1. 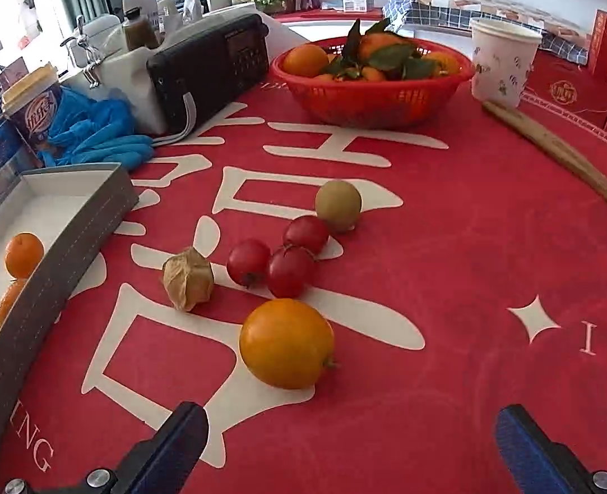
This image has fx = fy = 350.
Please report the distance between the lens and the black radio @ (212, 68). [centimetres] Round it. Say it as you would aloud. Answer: thirty centimetres
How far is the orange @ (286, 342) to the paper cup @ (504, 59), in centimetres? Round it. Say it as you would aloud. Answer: thirty-one centimetres
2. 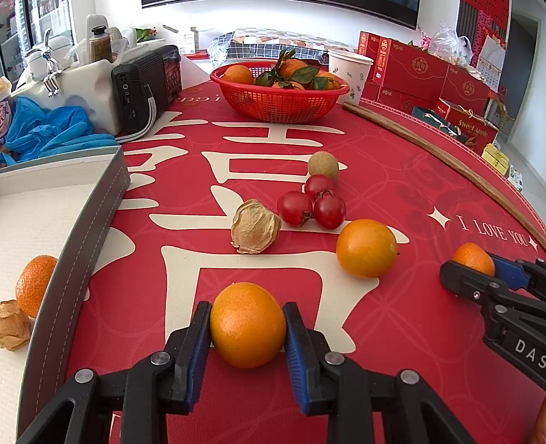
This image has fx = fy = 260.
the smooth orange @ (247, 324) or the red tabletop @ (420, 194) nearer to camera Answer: the smooth orange
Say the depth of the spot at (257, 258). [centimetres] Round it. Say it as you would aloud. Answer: fifteen centimetres
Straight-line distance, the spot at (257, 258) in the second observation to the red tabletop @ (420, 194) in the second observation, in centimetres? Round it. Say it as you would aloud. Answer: seventeen centimetres
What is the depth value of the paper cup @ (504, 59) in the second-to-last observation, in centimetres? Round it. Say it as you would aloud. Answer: twenty-four centimetres
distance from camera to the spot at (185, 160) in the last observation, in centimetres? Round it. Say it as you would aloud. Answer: twenty-two centimetres
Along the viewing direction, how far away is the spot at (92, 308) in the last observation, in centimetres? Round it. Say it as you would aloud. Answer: eleven centimetres
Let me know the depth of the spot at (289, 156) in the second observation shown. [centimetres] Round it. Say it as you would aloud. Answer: twenty-three centimetres
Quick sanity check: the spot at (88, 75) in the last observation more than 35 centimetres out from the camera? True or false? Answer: false
